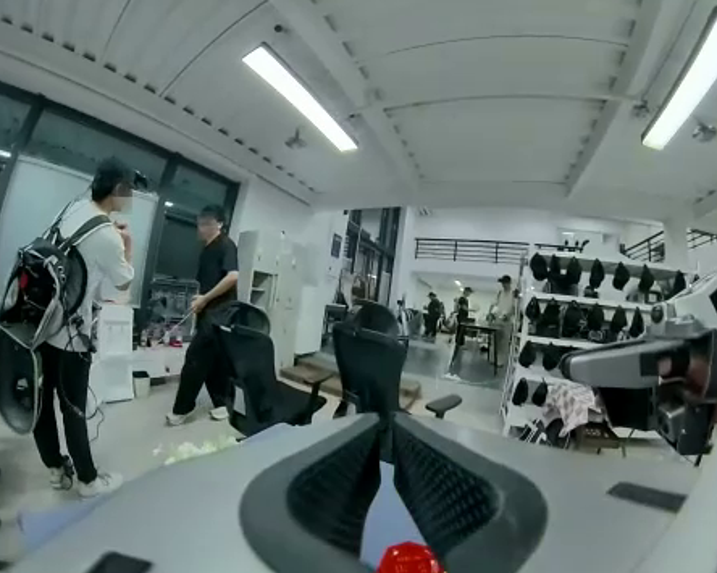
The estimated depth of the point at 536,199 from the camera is 2.51 m.
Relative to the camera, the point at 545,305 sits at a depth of 1.93 m.
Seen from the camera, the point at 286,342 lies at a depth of 3.27 m.
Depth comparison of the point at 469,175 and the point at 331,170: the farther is the point at 331,170.
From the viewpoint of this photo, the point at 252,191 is 3.17 m away.
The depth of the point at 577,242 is 2.74 m.
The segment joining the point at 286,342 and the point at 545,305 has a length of 3.14 m.
